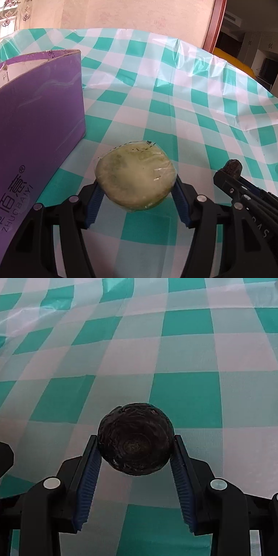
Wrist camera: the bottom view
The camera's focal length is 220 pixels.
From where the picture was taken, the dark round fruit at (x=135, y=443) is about 11 cm away.
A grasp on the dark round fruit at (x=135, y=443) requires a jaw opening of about 4 cm.
